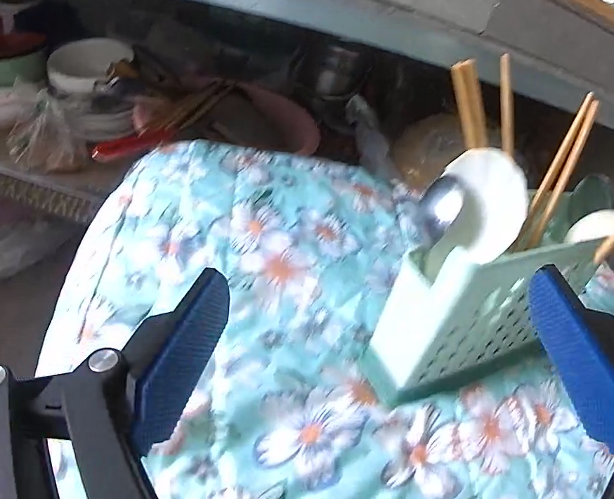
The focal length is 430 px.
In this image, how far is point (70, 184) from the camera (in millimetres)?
565

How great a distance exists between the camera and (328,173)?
47.5cm

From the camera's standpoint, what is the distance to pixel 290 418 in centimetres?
27.2

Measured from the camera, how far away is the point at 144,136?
0.489 meters

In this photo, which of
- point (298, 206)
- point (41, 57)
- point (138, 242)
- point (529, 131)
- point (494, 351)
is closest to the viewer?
point (494, 351)

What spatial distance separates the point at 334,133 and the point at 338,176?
0.974ft

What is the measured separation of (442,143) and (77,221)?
55.7cm

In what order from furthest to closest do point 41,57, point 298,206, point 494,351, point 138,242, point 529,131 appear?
point 529,131 > point 41,57 > point 298,206 > point 138,242 > point 494,351

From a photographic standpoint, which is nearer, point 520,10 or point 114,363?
point 114,363

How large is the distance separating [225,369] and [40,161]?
47.8cm

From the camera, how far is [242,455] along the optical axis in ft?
0.813

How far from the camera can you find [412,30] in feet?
1.179

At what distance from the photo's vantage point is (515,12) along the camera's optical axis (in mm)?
309

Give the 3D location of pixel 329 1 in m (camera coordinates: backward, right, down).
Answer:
(-0.342, 0.015, -0.221)

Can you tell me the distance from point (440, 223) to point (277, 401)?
0.526ft

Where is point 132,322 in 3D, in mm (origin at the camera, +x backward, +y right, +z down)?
(-293, -126, 57)

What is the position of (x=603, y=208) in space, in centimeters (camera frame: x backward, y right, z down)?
(-28.5, 23.3, -2.3)

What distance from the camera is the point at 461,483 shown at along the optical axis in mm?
256

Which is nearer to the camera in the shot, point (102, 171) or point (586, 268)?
point (586, 268)

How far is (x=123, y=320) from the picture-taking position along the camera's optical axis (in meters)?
0.292

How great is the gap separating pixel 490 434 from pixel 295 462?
0.147 metres

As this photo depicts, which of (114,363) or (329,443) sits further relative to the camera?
(329,443)

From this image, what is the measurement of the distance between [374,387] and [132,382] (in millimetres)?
259
